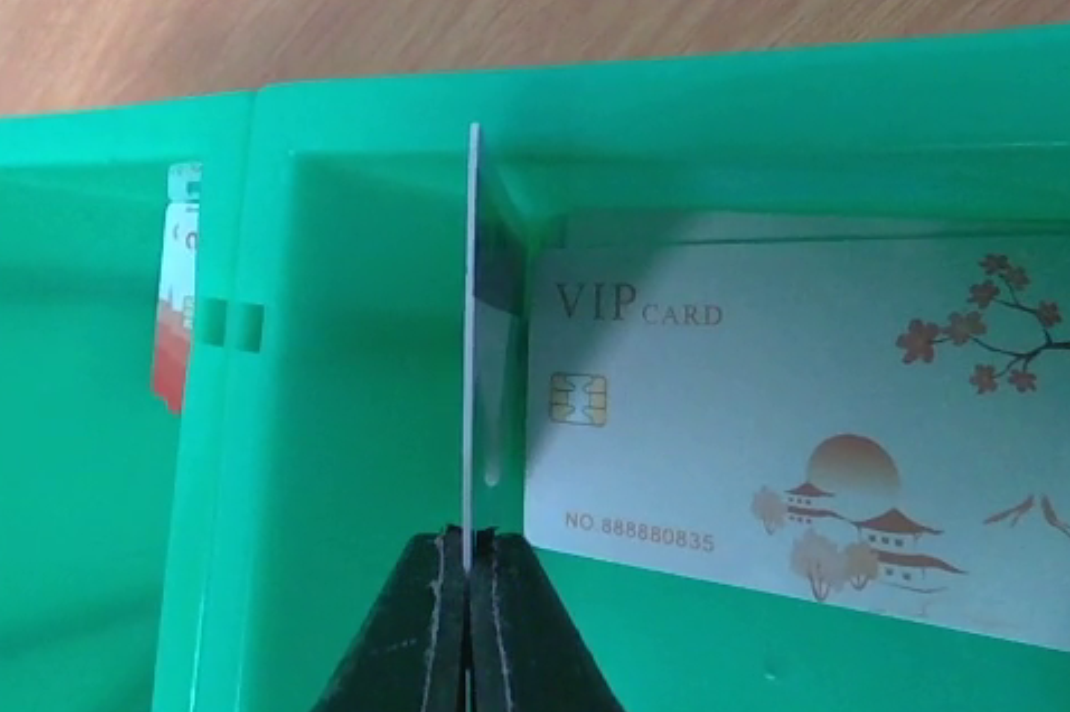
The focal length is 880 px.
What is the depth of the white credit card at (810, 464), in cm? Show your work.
Real size ≈ 5.4 cm
Edge pixels: (810, 242), (810, 598)
Apparent size = 598 - 242 = 356 px
Distance = focal length × real size / apparent size = 880 × 5.4 / 356 = 13.3 cm
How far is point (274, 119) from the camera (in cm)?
12.5
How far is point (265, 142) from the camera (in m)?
0.13
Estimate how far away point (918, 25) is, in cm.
14.7
